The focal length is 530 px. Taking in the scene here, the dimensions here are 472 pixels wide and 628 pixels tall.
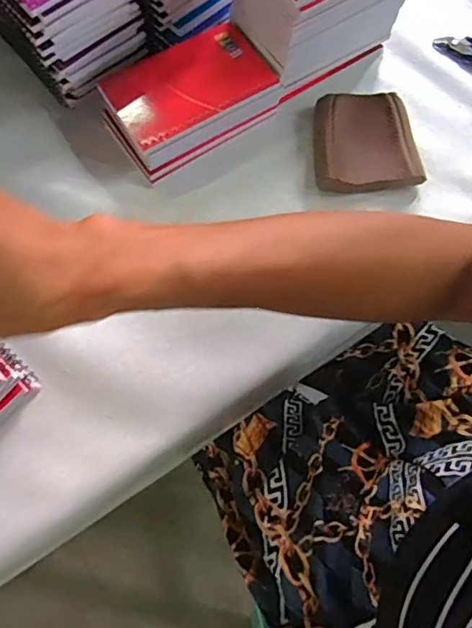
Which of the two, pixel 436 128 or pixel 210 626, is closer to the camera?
pixel 436 128

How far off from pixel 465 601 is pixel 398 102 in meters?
0.383

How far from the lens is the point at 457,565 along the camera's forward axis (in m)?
0.378

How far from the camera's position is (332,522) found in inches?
19.26

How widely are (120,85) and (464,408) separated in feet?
1.398

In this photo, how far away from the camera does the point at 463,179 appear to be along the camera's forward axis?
1.457ft

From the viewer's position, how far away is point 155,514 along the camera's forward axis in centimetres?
114.8

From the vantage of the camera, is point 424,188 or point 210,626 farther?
point 210,626

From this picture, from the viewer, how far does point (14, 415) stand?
374 millimetres

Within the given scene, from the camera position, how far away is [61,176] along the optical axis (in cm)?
43.4

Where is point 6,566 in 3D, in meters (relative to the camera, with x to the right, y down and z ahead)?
(-0.150, 0.163, 0.364)

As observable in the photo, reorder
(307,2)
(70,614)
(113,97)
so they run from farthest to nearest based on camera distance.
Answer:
(70,614), (113,97), (307,2)

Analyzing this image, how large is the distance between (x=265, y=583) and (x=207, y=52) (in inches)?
18.69

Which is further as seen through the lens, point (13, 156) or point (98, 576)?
point (98, 576)

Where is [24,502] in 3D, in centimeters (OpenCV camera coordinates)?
(-13.8, 12.1, 36.0)

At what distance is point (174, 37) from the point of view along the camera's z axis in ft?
1.470

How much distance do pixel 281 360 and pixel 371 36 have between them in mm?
307

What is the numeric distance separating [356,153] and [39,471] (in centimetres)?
33.8

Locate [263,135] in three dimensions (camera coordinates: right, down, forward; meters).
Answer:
(0.024, -0.160, 0.455)

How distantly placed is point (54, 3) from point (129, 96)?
0.085 meters

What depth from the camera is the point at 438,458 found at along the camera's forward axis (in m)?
0.439

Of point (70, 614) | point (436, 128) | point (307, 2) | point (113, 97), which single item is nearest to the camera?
point (307, 2)

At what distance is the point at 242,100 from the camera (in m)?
0.420
